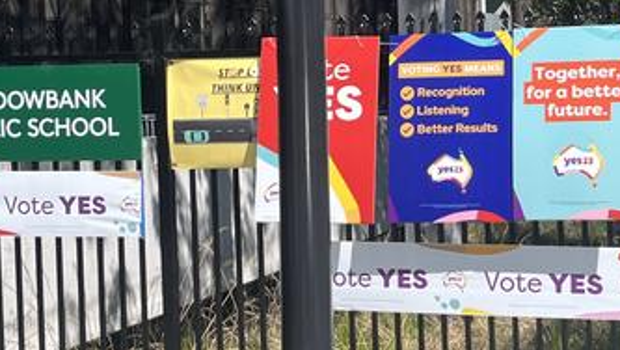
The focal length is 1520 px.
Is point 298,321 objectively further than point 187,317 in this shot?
No

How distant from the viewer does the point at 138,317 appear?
12.6m

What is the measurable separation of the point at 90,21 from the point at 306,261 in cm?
2503

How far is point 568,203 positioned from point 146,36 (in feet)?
8.51

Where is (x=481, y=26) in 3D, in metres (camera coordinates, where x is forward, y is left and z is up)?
(7.95, -0.89, 0.77)

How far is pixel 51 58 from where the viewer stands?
8568 mm

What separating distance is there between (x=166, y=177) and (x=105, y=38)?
20.6m

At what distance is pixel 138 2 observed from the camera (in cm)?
3084

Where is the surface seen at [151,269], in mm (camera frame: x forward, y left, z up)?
(13095, 1345, -803)

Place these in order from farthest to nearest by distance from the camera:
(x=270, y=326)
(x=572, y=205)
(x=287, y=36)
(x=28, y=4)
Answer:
1. (x=28, y=4)
2. (x=270, y=326)
3. (x=572, y=205)
4. (x=287, y=36)

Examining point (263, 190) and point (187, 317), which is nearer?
point (263, 190)

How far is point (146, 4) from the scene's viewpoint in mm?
31000

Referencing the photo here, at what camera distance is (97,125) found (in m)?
8.52

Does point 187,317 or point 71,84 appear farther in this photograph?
point 187,317

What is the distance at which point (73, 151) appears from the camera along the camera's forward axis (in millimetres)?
8553

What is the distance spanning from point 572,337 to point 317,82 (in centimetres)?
642

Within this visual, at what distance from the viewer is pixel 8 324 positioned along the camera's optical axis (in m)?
11.2

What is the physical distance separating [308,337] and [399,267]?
350cm

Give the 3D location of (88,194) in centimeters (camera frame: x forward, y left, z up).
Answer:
(859, 123, -11)

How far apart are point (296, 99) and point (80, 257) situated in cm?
430

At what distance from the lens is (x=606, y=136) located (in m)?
7.51

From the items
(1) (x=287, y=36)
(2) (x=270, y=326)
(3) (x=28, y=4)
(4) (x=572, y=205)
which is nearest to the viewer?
(1) (x=287, y=36)

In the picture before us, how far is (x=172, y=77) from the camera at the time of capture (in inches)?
329
